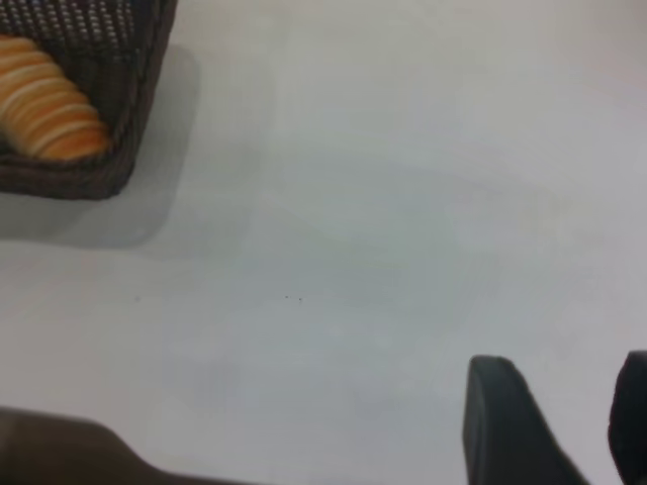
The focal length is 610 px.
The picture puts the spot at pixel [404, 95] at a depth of 53 centimeters.
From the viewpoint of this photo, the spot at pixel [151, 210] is 47 centimeters away.
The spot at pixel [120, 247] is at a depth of 46 centimeters.
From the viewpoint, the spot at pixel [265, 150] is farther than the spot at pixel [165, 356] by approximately 8 centimeters.
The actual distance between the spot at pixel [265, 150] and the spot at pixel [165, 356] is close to 18 centimeters.
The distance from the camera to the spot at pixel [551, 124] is 53 centimeters.
